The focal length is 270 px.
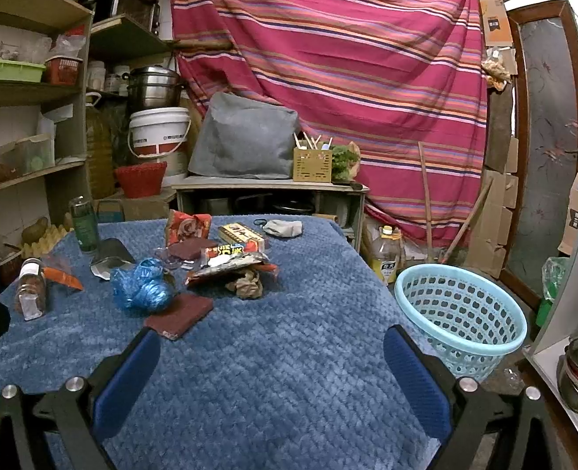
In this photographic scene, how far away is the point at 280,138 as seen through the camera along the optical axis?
103.0cm

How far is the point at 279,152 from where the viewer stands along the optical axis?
1.043 m

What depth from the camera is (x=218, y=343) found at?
0.922 ft

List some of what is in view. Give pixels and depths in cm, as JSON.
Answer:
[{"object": "light blue basket", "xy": [461, 315], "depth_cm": 46.3}, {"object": "brown paper ball", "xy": [247, 286], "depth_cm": 36.1}]

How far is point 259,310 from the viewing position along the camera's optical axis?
0.347 m

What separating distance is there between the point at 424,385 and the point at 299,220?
640 millimetres

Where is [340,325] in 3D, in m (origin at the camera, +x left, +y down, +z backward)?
(-0.065, 0.111, -0.320)

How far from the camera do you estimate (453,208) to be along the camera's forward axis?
1.504 metres

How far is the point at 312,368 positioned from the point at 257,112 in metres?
1.002

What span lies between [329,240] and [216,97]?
86.8cm

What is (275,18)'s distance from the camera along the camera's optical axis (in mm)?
1072

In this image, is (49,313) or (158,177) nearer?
(49,313)

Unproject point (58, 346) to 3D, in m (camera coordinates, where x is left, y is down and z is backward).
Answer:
(0.290, 0.138, -0.228)

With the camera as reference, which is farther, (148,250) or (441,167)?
(441,167)

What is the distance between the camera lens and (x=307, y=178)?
105.2cm

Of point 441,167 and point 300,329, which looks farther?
point 441,167

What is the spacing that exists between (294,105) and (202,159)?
540mm

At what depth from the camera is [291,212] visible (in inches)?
42.89
